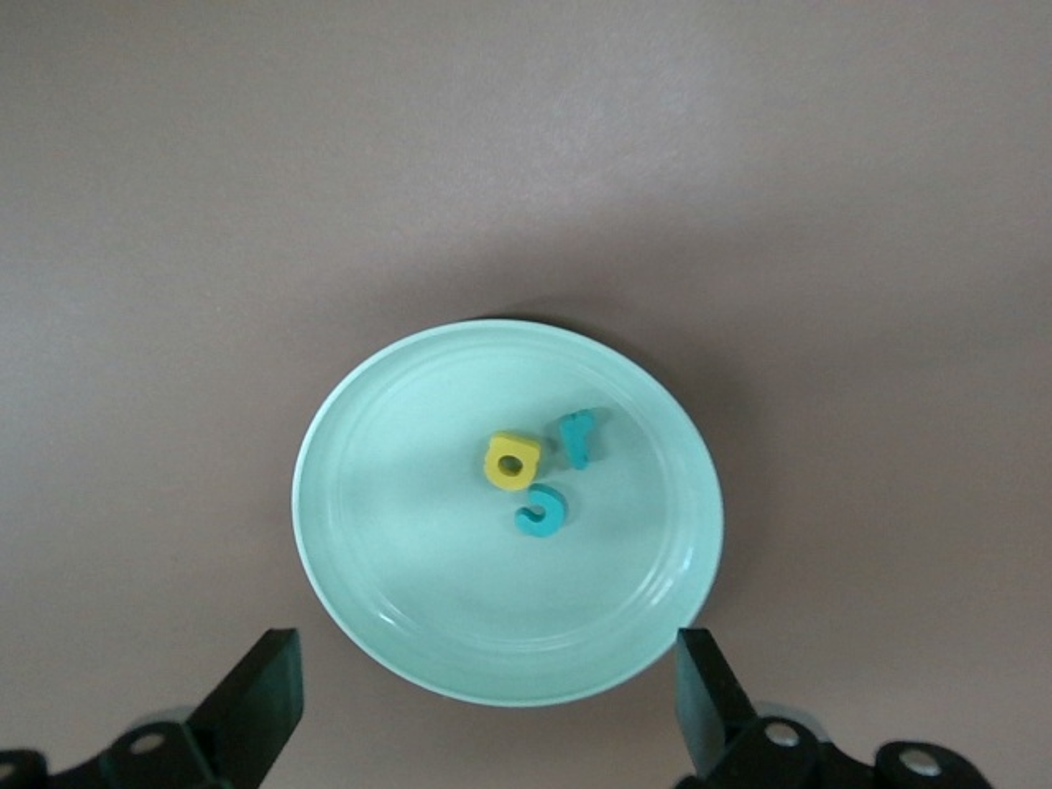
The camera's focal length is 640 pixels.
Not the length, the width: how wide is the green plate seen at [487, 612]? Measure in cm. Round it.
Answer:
Somewhere near 19 cm.
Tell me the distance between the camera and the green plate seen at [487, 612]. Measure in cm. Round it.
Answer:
About 32 cm from the camera.
